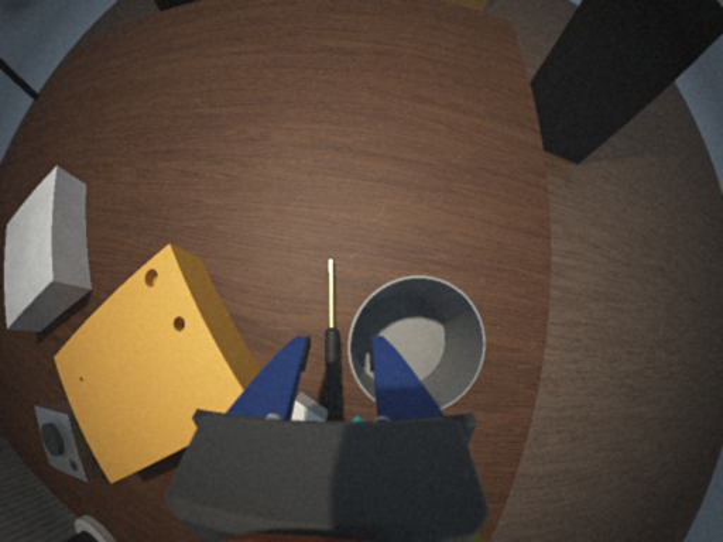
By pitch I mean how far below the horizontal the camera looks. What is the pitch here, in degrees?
About 79°.
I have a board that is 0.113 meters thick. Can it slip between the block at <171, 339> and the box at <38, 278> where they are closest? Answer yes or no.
No.
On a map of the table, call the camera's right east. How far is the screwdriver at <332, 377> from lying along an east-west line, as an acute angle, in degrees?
About 88°.
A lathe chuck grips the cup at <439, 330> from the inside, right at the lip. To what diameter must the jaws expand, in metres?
About 0.077 meters.
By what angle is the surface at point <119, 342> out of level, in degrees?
About 0°.
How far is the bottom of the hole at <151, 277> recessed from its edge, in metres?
About 0.011 meters.
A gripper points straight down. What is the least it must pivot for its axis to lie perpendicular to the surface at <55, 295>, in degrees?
About 90°.
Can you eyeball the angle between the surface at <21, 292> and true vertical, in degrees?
About 90°.
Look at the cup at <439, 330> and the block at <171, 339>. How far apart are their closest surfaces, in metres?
About 0.074 meters.
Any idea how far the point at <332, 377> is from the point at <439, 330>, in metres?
About 0.094 meters.
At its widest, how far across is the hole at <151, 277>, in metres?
About 0.015 meters.
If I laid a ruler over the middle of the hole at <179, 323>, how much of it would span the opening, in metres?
About 0.011 meters.
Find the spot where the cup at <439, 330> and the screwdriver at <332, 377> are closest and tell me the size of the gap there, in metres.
About 0.010 meters.
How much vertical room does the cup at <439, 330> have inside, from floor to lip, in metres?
About 0.071 meters.
